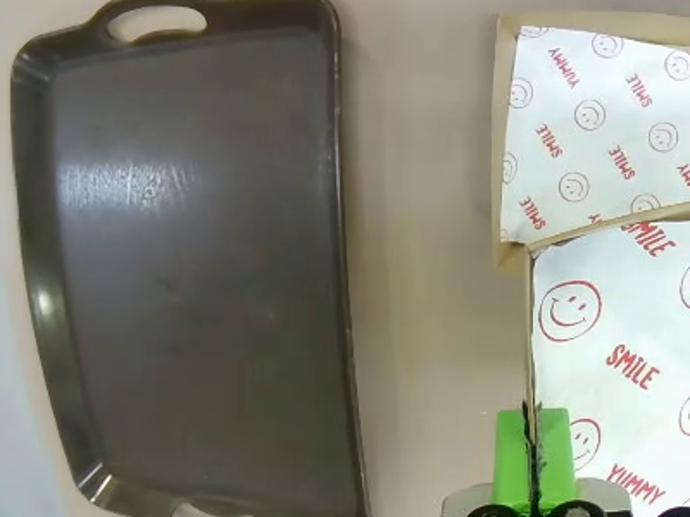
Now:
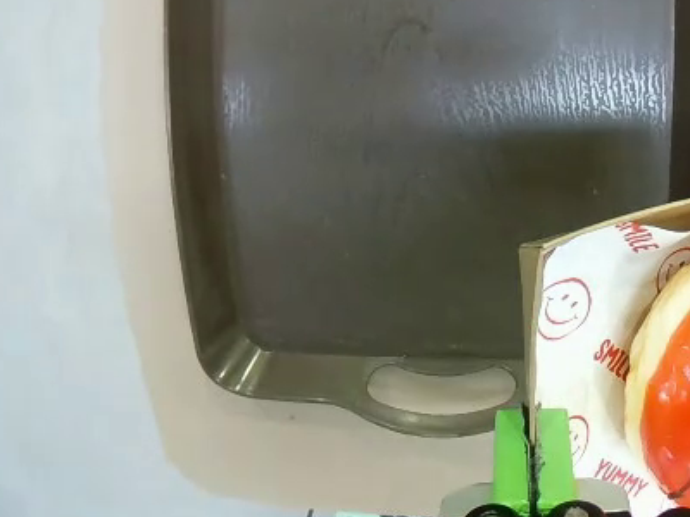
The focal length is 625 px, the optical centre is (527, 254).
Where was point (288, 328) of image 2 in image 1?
[126, 469]
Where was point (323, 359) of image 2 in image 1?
[148, 492]
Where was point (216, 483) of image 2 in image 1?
out of view
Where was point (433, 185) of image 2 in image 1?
[190, 393]
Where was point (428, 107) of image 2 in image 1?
[179, 341]
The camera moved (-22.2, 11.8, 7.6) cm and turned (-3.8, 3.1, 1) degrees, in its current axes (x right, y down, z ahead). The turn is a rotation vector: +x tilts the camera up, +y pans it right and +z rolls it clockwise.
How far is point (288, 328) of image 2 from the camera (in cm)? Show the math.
Match in image 1: (126, 469)
Lens distortion: too large to triangulate
Depth by eye ~ 35.1 cm
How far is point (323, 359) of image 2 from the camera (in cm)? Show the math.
Match in image 1: (148, 492)
Lens distortion: too large to triangulate
Depth by eye ~ 35.5 cm
